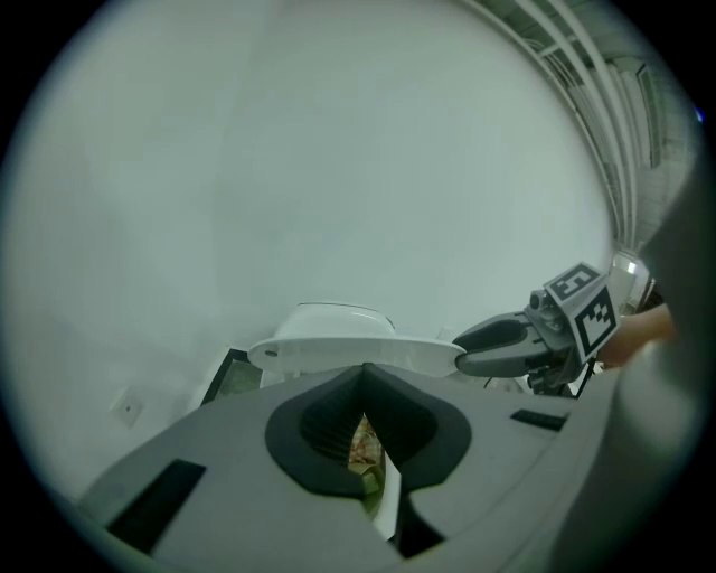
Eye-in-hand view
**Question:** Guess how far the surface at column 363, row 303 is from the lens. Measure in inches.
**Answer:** Around 28 inches.

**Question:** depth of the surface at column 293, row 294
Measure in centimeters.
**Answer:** Around 66 centimeters.

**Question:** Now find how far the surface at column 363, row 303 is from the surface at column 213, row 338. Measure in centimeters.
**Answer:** Around 69 centimeters.

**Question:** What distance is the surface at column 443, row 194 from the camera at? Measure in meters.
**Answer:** Around 0.57 meters.

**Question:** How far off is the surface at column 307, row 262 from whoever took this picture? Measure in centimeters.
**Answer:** Around 62 centimeters.

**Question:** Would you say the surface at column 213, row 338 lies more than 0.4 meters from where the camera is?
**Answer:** Yep.

